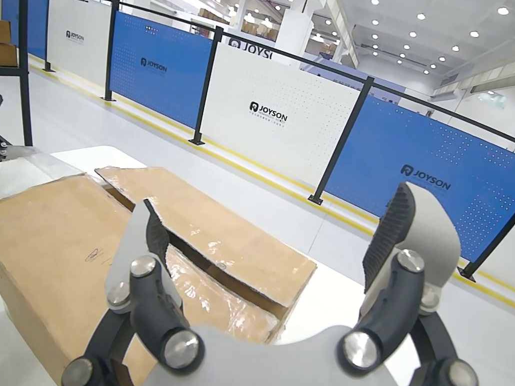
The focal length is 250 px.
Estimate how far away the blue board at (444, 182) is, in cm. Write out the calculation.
True span ~ 138.8 cm
Edges: (349, 137), (511, 215)
Apparent span = sqrt((511 - 349)**2 + (215 - 137)**2) = 180 px
Depth = focal length * true span / apparent span = 250 * 138.8 / 180 = 192.8 cm
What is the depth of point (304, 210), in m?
2.09
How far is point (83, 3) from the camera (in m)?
2.53
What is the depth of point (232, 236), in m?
0.33
